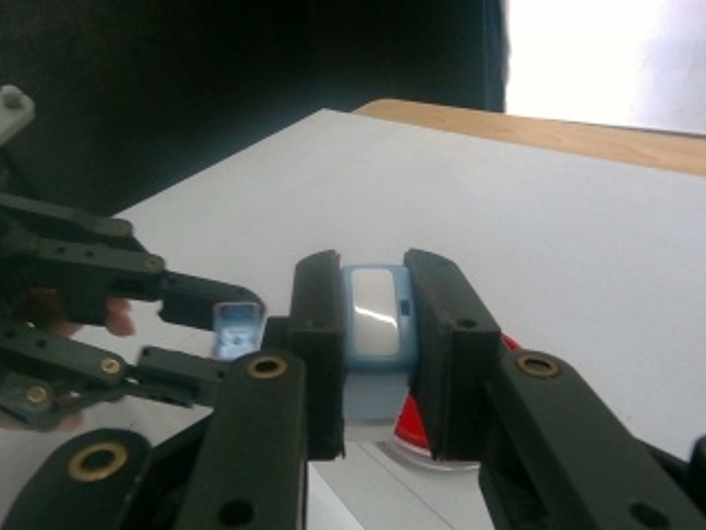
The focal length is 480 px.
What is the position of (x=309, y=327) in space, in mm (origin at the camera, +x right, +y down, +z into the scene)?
(-7, 10, 75)

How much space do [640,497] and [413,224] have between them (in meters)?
0.320

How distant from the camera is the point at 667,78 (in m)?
1.384

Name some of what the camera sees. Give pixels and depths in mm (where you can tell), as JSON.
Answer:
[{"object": "pale blue case", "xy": [373, 332], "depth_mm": 87}, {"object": "blue cap", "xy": [237, 327], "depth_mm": 177}, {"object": "red lid", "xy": [415, 425]}]

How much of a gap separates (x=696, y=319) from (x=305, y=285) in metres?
0.239

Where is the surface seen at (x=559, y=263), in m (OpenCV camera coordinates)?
(0.125, -0.001, 0.298)

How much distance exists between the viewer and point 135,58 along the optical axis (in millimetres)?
1067

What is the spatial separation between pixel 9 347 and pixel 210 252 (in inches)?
9.82

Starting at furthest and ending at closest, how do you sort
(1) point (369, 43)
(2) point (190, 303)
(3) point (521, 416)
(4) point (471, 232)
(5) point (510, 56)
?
(5) point (510, 56)
(1) point (369, 43)
(4) point (471, 232)
(2) point (190, 303)
(3) point (521, 416)

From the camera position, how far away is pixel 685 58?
1.336 m

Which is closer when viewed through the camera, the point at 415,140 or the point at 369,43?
the point at 415,140

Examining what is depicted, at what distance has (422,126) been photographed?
1.658ft

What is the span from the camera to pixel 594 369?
0.764 ft

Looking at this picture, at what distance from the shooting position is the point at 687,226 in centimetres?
30.1

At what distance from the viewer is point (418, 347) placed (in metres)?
0.087

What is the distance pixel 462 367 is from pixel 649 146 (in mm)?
438

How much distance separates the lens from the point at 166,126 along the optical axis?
117.0cm

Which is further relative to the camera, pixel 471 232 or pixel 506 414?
pixel 471 232
